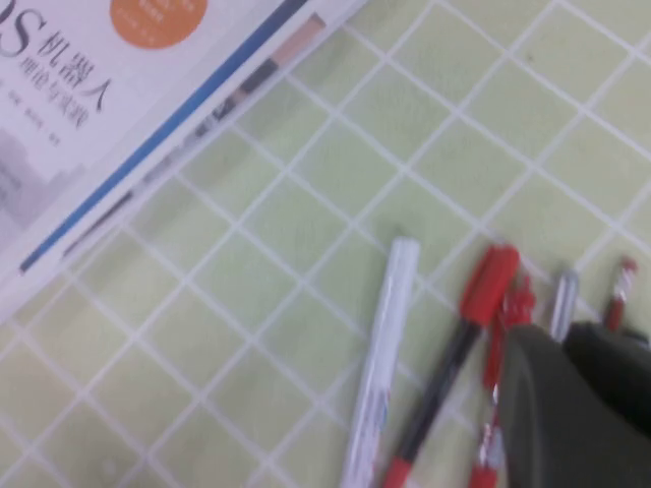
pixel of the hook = No hook in view.
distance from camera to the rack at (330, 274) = Not in view.
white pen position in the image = (381, 376)
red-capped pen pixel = (461, 361)
